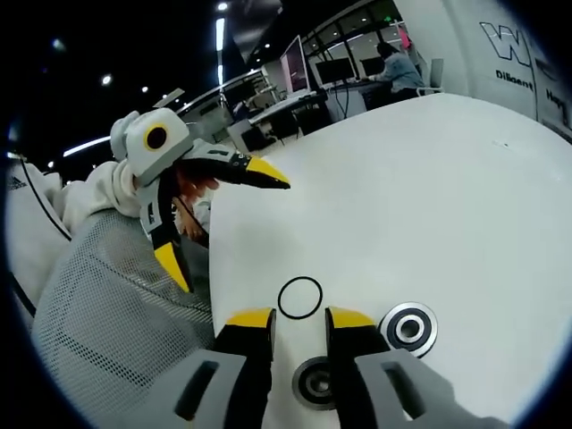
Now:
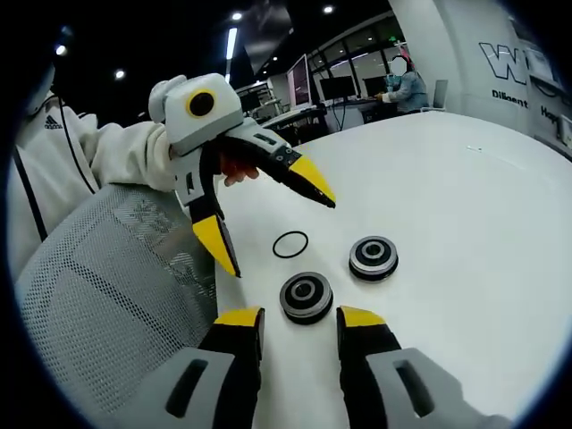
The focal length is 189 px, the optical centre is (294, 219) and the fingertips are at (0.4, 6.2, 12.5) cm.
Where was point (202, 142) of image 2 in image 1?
[160, 171]
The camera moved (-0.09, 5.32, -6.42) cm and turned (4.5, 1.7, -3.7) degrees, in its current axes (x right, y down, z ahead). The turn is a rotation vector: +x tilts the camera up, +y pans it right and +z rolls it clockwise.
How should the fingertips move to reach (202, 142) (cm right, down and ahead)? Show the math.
Same point in image 1: (160, 171)
Lens distortion: too large to triangulate
Depth ≈ 15.6 cm
Right of the camera ≈ -8.8 cm
Down from the camera ≈ -7.4 cm
Offset = (right, down, depth) - fingertips = (-8.8, -7.4, 15.6) - (0.4, 6.2, 12.5) = (-9.2, -13.6, 3.1) cm
Between the fingers? no
